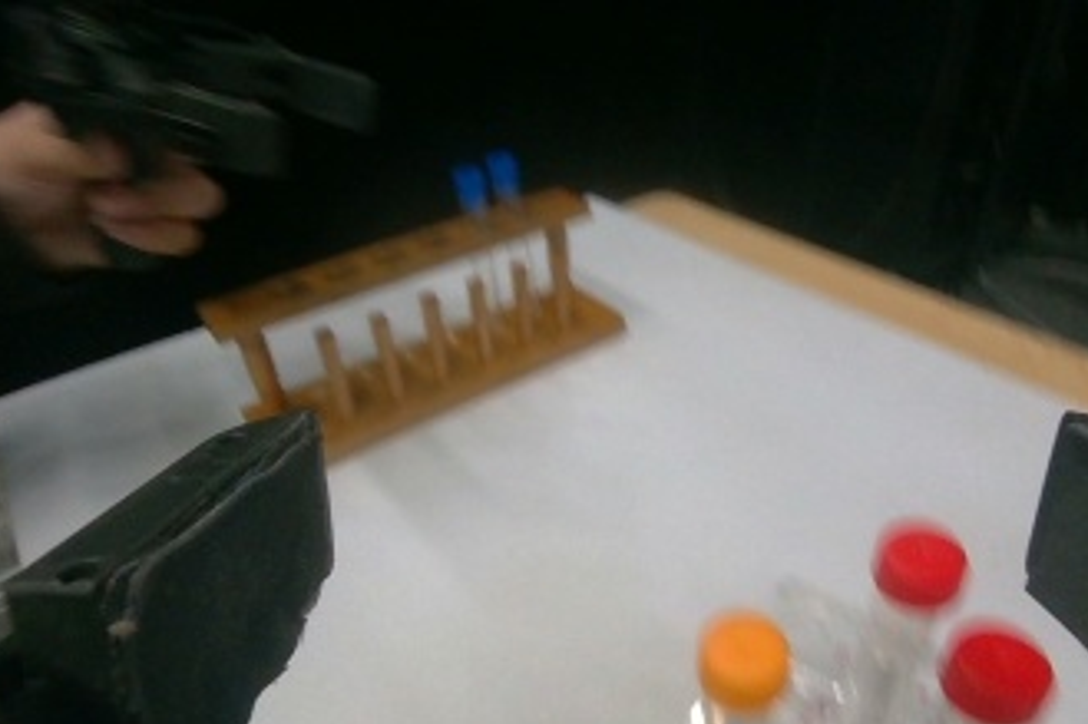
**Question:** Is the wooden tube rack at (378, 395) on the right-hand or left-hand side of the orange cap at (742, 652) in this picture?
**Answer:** Left

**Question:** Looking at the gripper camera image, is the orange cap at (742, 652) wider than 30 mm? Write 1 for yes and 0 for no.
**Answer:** 0

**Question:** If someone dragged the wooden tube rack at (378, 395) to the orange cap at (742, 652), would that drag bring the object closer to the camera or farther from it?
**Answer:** Closer

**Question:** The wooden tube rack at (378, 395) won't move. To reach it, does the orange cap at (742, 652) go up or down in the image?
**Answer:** Up

